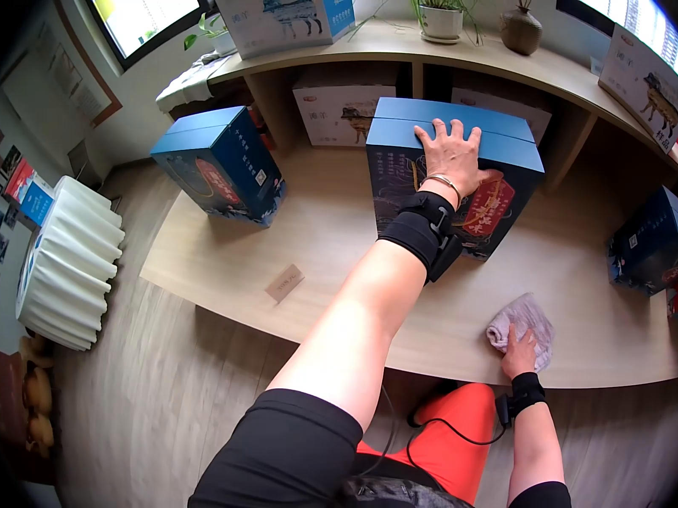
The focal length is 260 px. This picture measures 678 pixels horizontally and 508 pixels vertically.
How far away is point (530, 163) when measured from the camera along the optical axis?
1.035ft

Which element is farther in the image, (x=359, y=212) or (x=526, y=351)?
(x=359, y=212)

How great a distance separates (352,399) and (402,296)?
4.58 inches

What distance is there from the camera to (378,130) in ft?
1.284

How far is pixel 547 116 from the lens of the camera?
49.1 centimetres

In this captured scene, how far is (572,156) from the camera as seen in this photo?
1.614ft

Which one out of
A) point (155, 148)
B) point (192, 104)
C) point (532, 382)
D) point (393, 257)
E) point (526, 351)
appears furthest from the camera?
point (192, 104)

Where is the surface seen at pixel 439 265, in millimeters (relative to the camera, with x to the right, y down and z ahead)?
(129, 14, 316)

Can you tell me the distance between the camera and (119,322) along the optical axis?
1312mm

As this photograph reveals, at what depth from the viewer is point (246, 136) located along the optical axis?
0.573m

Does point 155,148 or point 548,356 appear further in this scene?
point 155,148

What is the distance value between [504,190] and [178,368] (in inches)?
60.06

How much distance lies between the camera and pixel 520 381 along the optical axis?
358mm

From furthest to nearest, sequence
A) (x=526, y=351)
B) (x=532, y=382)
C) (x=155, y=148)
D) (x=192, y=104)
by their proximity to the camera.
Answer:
(x=192, y=104)
(x=155, y=148)
(x=526, y=351)
(x=532, y=382)

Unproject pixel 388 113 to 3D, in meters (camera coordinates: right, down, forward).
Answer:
(0.086, -0.251, 0.408)

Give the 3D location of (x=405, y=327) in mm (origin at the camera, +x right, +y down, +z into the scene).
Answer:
(155, 172, 577)

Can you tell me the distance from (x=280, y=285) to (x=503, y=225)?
0.547 metres

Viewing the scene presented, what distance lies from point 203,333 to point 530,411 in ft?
4.316

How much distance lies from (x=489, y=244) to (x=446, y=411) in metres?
0.393

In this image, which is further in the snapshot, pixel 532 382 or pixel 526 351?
pixel 526 351

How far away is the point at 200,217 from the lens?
87.2 centimetres

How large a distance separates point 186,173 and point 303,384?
67.6 cm

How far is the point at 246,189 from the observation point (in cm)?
65.7
